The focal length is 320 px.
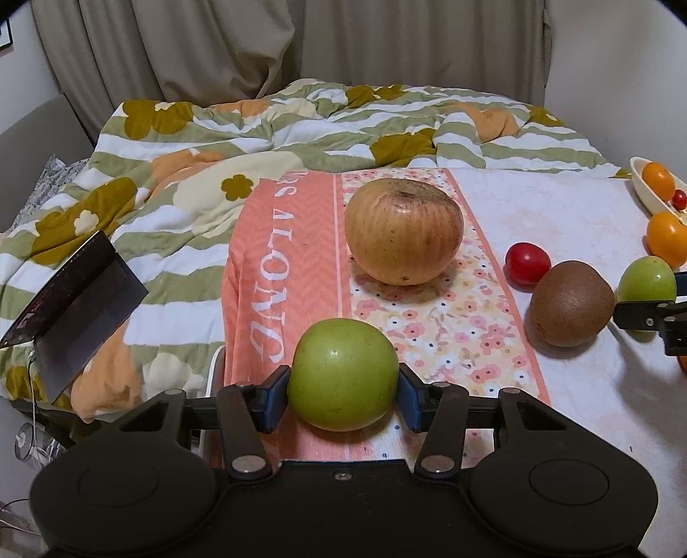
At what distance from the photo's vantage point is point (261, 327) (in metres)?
0.187

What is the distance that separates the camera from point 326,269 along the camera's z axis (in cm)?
21.9

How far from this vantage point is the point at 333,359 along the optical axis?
12.0 cm

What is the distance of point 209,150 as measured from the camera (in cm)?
70.0

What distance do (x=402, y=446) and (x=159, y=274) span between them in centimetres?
52.4

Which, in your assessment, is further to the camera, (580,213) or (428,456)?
(580,213)

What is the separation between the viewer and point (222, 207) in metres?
0.584

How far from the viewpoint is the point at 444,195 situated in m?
0.176

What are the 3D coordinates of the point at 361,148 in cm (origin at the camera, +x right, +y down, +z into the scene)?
(3.8, -34.4, 67.6)

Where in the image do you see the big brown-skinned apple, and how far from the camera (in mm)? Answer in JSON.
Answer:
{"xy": [404, 232], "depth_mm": 163}

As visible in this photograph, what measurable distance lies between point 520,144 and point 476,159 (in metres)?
0.274

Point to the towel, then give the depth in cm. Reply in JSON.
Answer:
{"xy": [312, 300], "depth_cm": 20.4}

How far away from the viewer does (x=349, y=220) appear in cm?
18.1

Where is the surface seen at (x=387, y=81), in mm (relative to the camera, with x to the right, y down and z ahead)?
(185, -942, 1149)

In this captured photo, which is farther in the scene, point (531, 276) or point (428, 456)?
point (531, 276)

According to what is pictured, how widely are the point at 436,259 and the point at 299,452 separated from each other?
4.91 inches

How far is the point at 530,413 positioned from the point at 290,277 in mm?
168

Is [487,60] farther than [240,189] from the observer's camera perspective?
Yes

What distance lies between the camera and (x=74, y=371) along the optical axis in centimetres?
40.8
